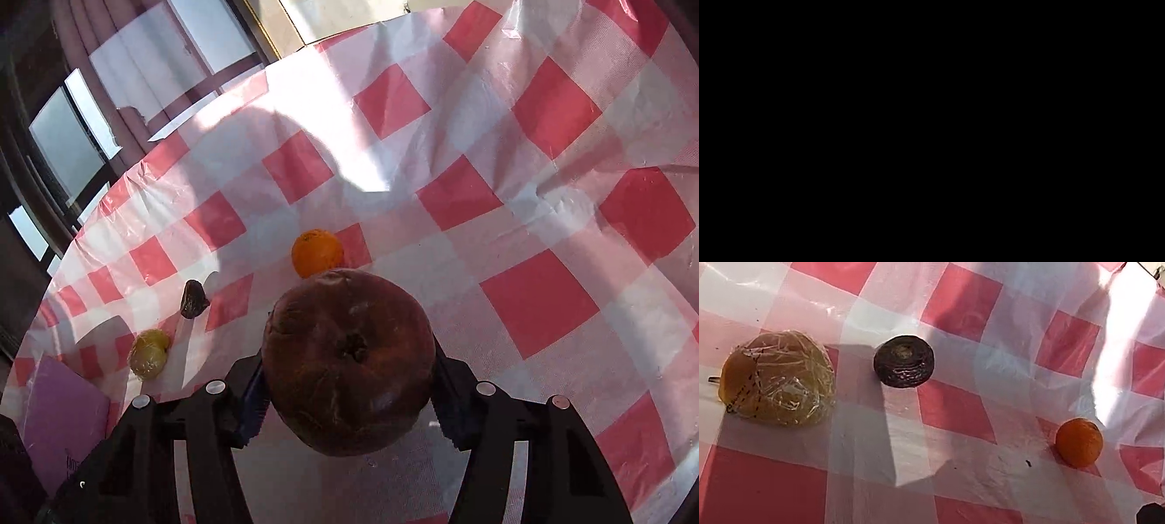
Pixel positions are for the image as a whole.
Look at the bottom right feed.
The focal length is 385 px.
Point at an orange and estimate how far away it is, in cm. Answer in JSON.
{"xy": [1080, 442], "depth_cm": 26.8}
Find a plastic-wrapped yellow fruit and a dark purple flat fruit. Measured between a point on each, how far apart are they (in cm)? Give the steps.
Plastic-wrapped yellow fruit: pixel (780, 386), depth ~ 16.9 cm
Dark purple flat fruit: pixel (904, 360), depth ~ 23.7 cm
Gap across the image ~ 6.3 cm
Depth gap = 23.7 - 16.9 = 6.8 cm
Straight-line distance = sqrt(gap across the image**2 + depth gap**2) = sqrt(6.3**2 + 6.8**2) = 9.3 cm
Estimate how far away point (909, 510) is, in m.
0.18
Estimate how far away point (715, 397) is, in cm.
17.7
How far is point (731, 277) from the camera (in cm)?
22.5
